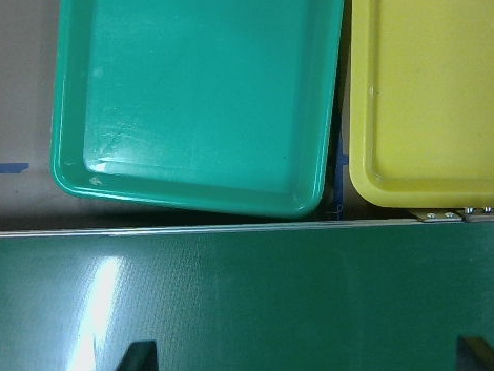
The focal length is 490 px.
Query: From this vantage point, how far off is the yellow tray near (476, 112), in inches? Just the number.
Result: 18
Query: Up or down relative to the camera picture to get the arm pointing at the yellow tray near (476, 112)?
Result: up
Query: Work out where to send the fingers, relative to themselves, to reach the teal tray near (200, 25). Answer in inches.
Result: left 3, up 6 and forward 12
